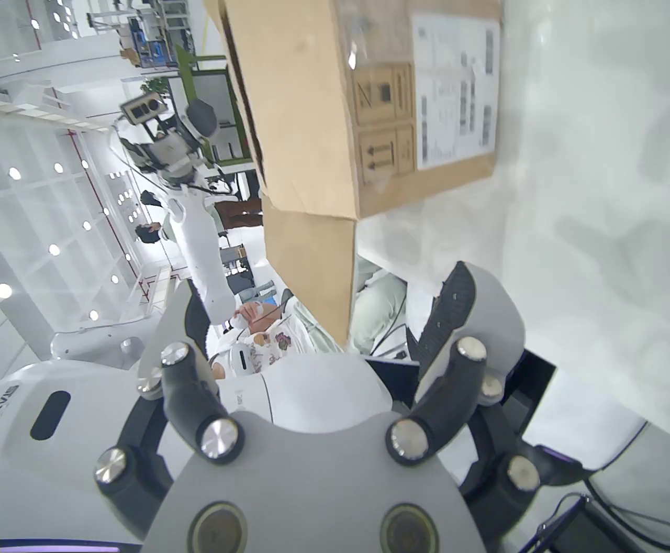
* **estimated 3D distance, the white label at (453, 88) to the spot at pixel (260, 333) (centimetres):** 101
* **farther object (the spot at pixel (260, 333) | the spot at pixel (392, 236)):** spot at pixel (260, 333)
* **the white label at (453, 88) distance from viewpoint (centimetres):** 18
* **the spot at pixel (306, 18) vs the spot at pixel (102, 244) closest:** spot at pixel (306, 18)
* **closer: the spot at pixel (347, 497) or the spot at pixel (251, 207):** spot at pixel (347, 497)
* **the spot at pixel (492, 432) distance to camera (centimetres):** 7
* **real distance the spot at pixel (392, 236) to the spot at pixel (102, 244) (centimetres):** 751
